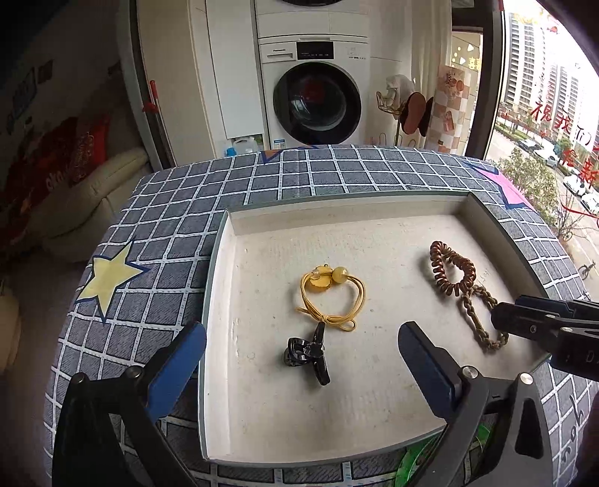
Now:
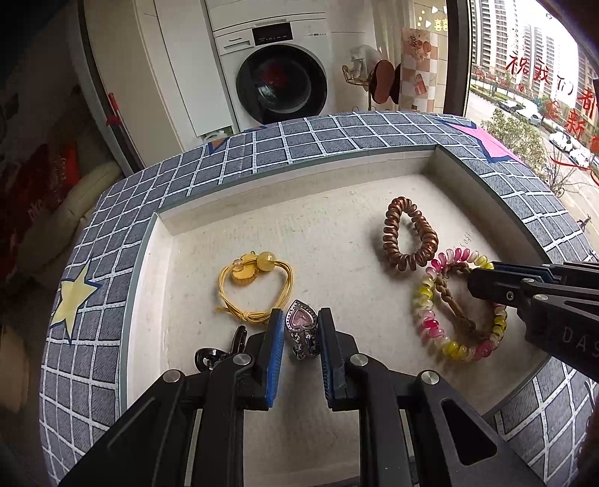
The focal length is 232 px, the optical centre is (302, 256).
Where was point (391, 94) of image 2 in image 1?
[419, 127]
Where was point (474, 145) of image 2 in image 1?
[495, 192]
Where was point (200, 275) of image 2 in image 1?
[270, 275]
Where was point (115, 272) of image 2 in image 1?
[166, 259]
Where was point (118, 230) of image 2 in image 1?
[167, 218]
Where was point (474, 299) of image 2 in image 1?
[491, 322]
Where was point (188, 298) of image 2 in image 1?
[259, 294]
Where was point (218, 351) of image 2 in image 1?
[306, 342]
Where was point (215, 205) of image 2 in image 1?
[286, 216]
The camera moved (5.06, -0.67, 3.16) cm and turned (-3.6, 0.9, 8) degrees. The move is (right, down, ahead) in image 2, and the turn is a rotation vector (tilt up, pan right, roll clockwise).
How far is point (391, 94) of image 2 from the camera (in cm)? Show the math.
Match in image 1: (419, 127)
Lens distortion: too large to triangulate
Depth ≈ 86.5 cm
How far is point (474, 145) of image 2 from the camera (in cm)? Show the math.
Match in image 1: (495, 192)
Lens distortion: too large to triangulate
Depth ≈ 25.4 cm
